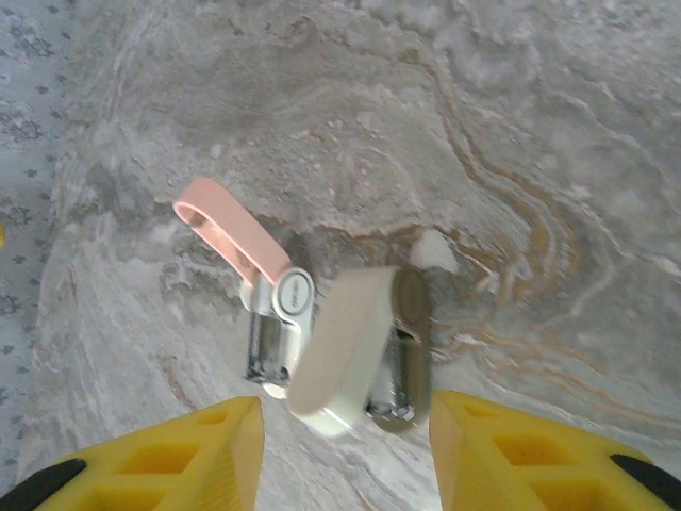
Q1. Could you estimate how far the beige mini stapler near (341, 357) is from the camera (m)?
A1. Approximately 0.135 meters.

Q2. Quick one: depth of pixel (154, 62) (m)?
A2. That's 0.362 meters.

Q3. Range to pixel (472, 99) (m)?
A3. I'd say 0.166 meters.

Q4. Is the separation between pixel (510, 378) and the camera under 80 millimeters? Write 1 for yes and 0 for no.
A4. 0

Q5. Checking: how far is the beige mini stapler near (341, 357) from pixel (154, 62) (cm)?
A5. Around 34.6 centimeters, point to point.

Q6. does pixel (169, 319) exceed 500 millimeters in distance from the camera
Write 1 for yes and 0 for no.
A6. 0

